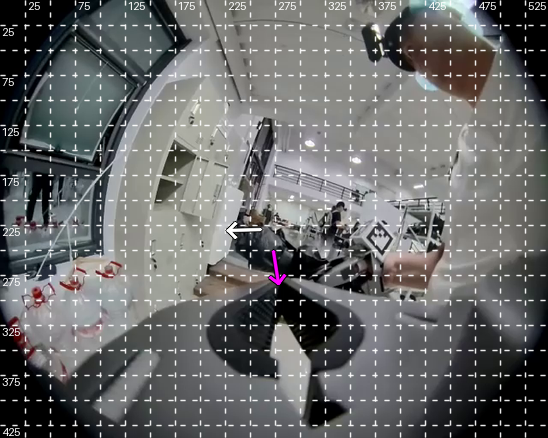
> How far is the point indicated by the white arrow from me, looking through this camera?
About 67.2 inches from the camera.
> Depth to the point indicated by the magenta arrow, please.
Its depth is about 3.9 inches.
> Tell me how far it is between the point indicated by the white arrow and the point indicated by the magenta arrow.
roughly 68.5 inches
